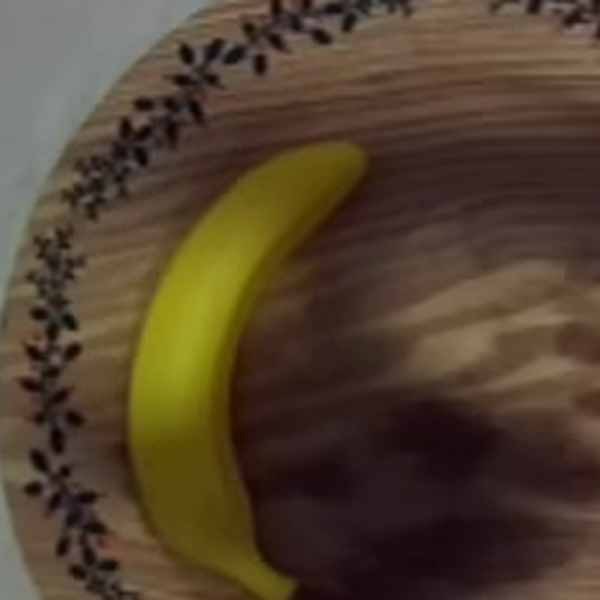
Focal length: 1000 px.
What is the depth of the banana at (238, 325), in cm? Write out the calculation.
Actual size ~ 12.7 cm
Edges: (199, 562), (266, 162)
Size in pixels = sqrt((266 - 199)**2 + (562 - 162)**2) = 406 px
Depth = focal length * actual size / size in pixels = 1000 * 12.7 / 406 = 31.3 cm
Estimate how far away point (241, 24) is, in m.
0.319
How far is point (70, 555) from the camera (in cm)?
33.6
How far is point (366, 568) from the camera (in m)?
0.323
